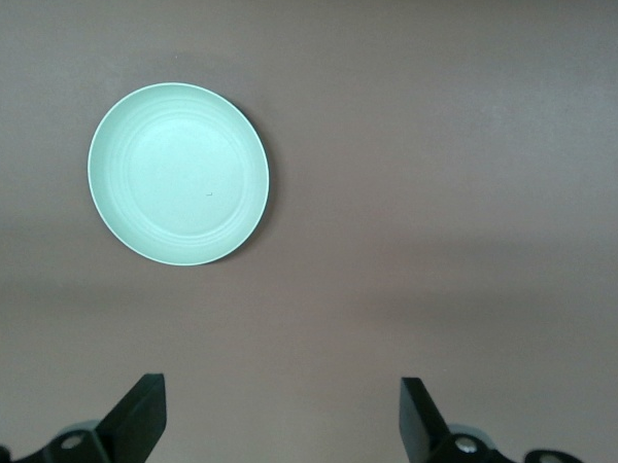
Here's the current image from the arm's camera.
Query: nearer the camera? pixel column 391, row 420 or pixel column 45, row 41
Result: pixel column 45, row 41
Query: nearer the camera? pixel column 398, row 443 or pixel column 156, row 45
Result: pixel column 156, row 45
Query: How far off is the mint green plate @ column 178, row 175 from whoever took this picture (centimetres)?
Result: 51.6 cm
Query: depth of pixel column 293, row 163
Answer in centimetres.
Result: 51.3 cm
